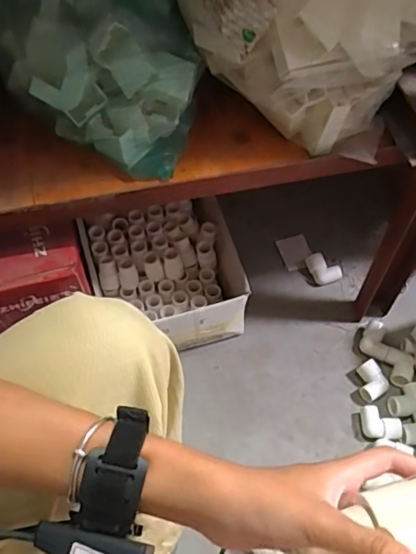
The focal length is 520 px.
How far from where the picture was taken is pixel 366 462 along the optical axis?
31.8 centimetres

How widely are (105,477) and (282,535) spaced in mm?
105

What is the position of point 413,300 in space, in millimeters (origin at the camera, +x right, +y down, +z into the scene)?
(362, 42, 902)

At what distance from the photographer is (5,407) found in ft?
1.00

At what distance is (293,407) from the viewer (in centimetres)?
78.7

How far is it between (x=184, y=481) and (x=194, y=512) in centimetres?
1.9

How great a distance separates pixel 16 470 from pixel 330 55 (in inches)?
16.86

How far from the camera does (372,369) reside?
2.598 ft

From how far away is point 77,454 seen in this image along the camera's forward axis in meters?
0.29

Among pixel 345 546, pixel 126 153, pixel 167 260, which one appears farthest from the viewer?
pixel 167 260

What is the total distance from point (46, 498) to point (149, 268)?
1.693ft

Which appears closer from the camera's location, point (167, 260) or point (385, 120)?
point (385, 120)

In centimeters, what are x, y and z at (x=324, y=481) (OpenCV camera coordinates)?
(7.1, 12.4, 30.2)

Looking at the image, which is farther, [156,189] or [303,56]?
[156,189]

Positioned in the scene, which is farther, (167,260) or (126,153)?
(167,260)

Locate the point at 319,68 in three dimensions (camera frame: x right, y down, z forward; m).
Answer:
(0.103, -0.192, 0.496)

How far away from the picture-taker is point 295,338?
85.7cm

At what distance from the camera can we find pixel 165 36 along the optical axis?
21.46 inches

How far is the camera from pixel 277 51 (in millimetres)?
491

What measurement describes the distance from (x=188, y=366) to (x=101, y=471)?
53.1cm

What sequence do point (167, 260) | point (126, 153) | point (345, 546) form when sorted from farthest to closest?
point (167, 260), point (126, 153), point (345, 546)

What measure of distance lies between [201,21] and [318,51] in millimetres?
132

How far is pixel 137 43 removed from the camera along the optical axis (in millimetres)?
538
